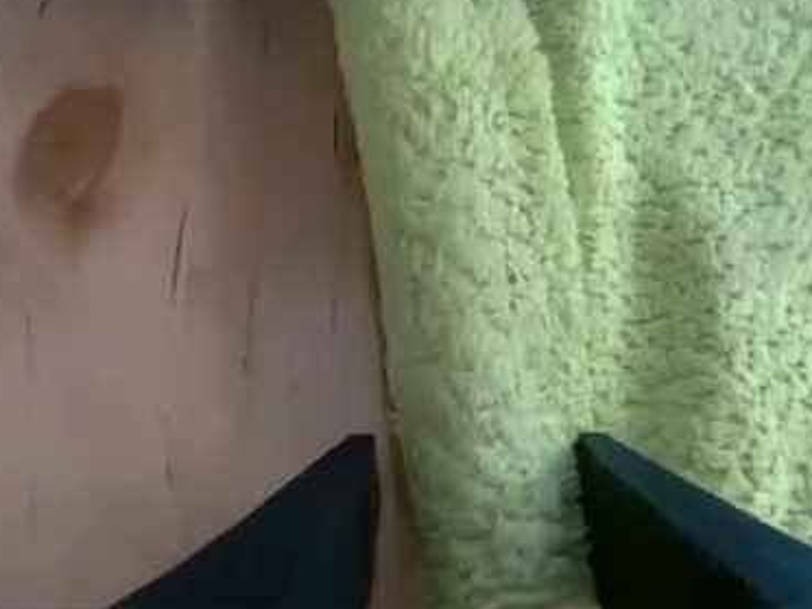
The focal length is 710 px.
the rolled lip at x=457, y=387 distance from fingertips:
1.5 centimetres
